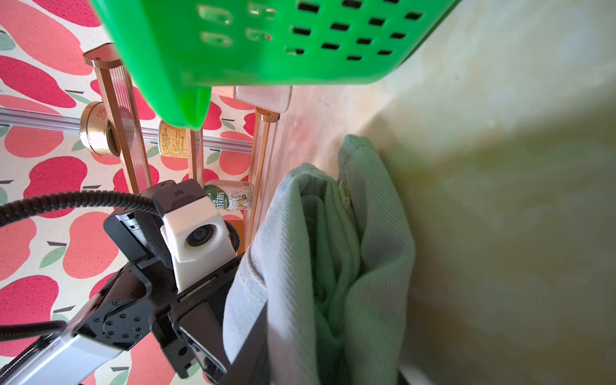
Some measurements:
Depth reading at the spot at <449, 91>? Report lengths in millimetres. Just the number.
77
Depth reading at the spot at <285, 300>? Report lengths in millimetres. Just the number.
67
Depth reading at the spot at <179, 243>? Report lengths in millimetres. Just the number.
129
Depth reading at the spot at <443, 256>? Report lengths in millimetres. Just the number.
77
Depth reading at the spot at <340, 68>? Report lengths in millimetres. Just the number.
86
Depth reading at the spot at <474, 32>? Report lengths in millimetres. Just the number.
71
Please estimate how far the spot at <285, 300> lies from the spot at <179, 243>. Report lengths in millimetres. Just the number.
94
